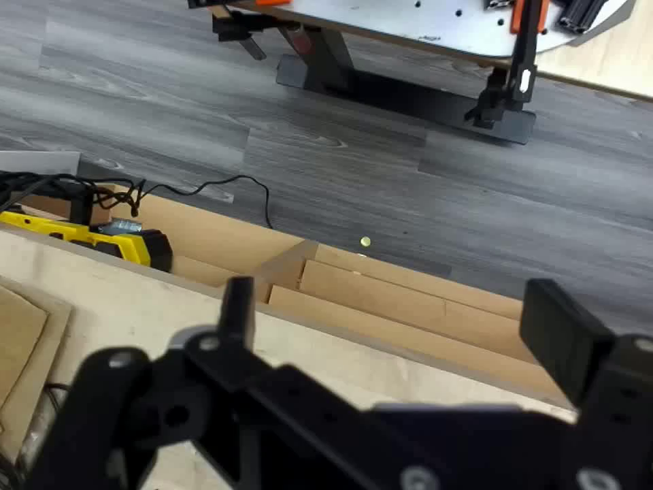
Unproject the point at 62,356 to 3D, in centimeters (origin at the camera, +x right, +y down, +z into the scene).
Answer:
(-31.4, 13.2, 57.4)

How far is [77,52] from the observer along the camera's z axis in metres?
1.523

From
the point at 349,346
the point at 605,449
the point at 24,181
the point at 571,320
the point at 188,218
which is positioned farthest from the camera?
the point at 188,218

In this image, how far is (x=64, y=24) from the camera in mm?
1520

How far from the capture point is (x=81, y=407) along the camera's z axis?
90mm

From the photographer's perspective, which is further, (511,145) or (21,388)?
(511,145)

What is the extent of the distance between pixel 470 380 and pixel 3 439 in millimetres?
535

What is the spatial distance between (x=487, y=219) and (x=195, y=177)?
86.1 centimetres

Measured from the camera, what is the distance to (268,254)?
1.299 metres

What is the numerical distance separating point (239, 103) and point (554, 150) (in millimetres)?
881

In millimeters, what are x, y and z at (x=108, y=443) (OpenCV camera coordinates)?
(-37, 34, 82)

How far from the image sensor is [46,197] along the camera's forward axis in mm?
848

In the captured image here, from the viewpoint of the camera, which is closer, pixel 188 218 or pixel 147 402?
pixel 147 402

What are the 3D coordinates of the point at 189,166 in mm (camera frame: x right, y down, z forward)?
(-422, -242, 1511)

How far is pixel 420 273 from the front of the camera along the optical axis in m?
1.314

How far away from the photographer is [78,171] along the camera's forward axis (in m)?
1.564

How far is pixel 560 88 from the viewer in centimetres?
134.3

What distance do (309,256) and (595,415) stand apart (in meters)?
1.159

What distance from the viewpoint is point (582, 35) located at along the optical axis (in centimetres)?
46.3

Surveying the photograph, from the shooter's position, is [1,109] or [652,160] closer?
[652,160]

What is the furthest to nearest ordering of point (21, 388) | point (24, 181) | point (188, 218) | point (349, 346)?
1. point (188, 218)
2. point (24, 181)
3. point (21, 388)
4. point (349, 346)

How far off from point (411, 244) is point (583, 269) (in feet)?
1.490

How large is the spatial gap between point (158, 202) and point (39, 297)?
806 mm
